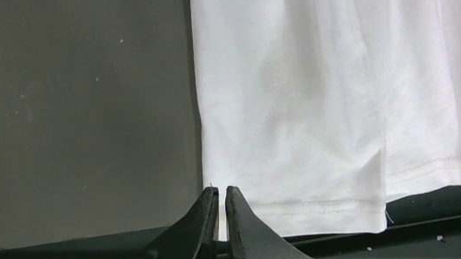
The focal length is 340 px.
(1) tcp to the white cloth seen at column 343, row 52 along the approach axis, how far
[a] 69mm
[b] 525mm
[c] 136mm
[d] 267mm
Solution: [a] 69mm
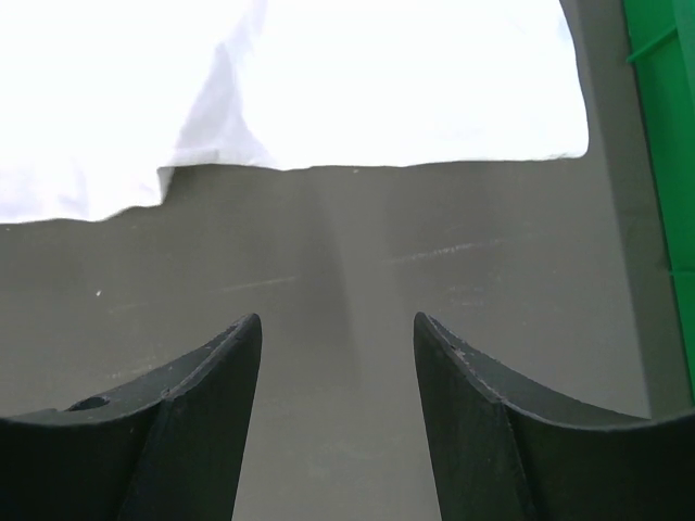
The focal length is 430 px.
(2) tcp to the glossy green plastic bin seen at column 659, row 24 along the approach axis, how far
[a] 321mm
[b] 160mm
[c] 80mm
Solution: [b] 160mm
